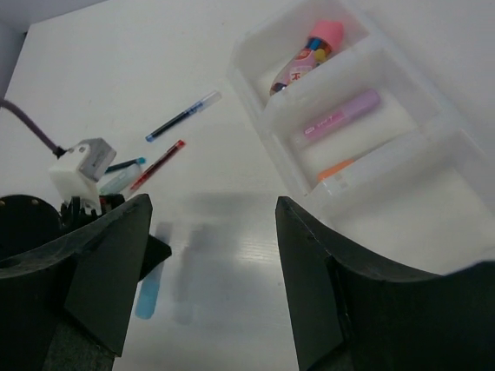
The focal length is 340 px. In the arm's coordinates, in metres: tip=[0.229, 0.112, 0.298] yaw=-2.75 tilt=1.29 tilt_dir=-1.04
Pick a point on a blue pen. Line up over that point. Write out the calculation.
Blue pen: at (182, 116)
Going straight down, the gripper lands at: (330, 263)
Offset right in the image: about -0.206 m
Offset up in the image: about 0.233 m
Image right, in the arm's axes = (cos(yaw), sin(yaw)) = (cos(-2.75), sin(-2.75)) = (-0.924, -0.382)
Image up, in the arm's axes = (-sin(yaw), cos(yaw)) = (0.382, -0.924)
Move = offset right * image right + offset up * image up = -0.206 * (-0.924, -0.382) + 0.233 * (0.382, -0.924) = (0.279, -0.137) m
Goal = tip + move = (0.229, 0.112) + (0.279, -0.137) = (0.508, -0.025) m
Length of the move = sqrt(0.279^2 + (-0.137)^2) = 0.311 m
Lined up before moving (within 0.02 m)? 0.311 >= 0.02, so no
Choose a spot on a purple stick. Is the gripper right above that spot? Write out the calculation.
Purple stick: at (340, 115)
Going straight down, the gripper lands at: (330, 263)
Offset right in the image: about 0.035 m
Offset up in the image: about 0.174 m
Image right, in the arm's axes = (cos(yaw), sin(yaw)) = (cos(-2.75), sin(-2.75)) = (-0.924, -0.382)
Image up, in the arm's axes = (-sin(yaw), cos(yaw)) = (0.382, -0.924)
Move = offset right * image right + offset up * image up = 0.035 * (-0.924, -0.382) + 0.174 * (0.382, -0.924) = (0.034, -0.174) m
Goal = tip + move = (0.229, 0.112) + (0.034, -0.174) = (0.263, -0.062) m
Length of the move = sqrt(0.034^2 + (-0.174)^2) = 0.177 m
Lined up (within 0.02 m)? 0.177 >= 0.02, so no
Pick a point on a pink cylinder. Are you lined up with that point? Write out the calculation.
Pink cylinder: at (308, 49)
Going straight down, the gripper lands at: (330, 263)
Offset right in the image: about 0.009 m (as if seen from straight overhead; perspective puts the point's pixel left of the landing spot)
Offset up in the image: about 0.265 m
Image right, in the arm's axes = (cos(yaw), sin(yaw)) = (cos(-2.75), sin(-2.75)) = (-0.924, -0.382)
Image up, in the arm's axes = (-sin(yaw), cos(yaw)) = (0.382, -0.924)
Move = offset right * image right + offset up * image up = 0.009 * (-0.924, -0.382) + 0.265 * (0.382, -0.924) = (0.093, -0.248) m
Goal = tip + move = (0.229, 0.112) + (0.093, -0.248) = (0.322, -0.136) m
Length of the move = sqrt(0.093^2 + (-0.248)^2) = 0.265 m
Lined up (within 0.02 m)? 0.265 >= 0.02, so no
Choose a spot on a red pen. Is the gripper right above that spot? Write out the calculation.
Red pen: at (156, 165)
Going straight down, the gripper lands at: (330, 263)
Offset right in the image: about -0.248 m
Offset up in the image: about 0.156 m
Image right, in the arm's axes = (cos(yaw), sin(yaw)) = (cos(-2.75), sin(-2.75)) = (-0.924, -0.382)
Image up, in the arm's axes = (-sin(yaw), cos(yaw)) = (0.382, -0.924)
Move = offset right * image right + offset up * image up = -0.248 * (-0.924, -0.382) + 0.156 * (0.382, -0.924) = (0.289, -0.049) m
Goal = tip + move = (0.229, 0.112) + (0.289, -0.049) = (0.518, 0.063) m
Length of the move = sqrt(0.289^2 + (-0.049)^2) = 0.293 m
Lined up (within 0.02 m)? 0.293 >= 0.02, so no
